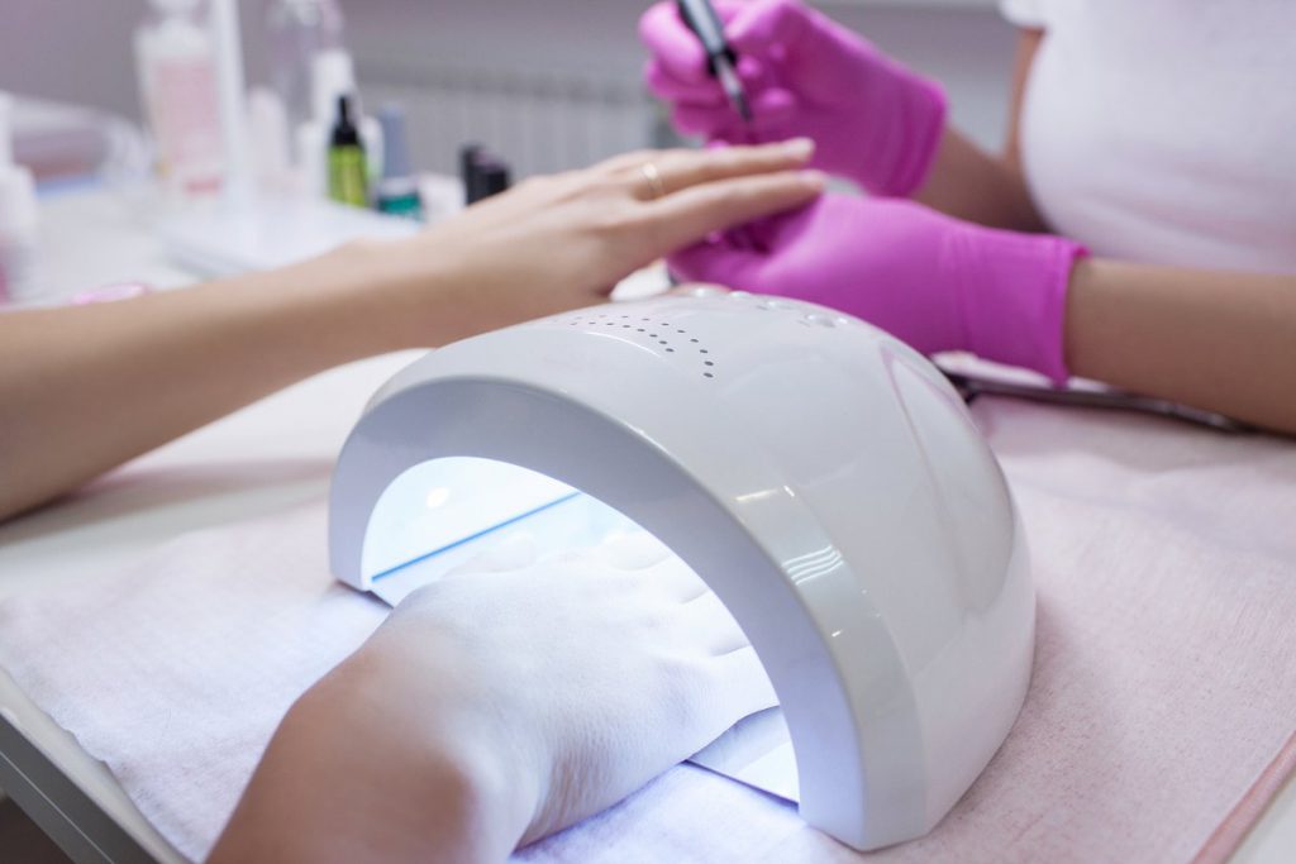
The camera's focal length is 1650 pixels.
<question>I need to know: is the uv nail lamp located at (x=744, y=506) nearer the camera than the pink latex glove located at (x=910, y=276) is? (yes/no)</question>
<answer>Yes</answer>
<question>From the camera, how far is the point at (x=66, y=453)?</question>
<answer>0.632 metres</answer>
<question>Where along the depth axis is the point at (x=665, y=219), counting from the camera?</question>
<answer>0.716 metres</answer>
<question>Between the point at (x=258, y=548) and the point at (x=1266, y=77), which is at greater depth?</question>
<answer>The point at (x=1266, y=77)</answer>
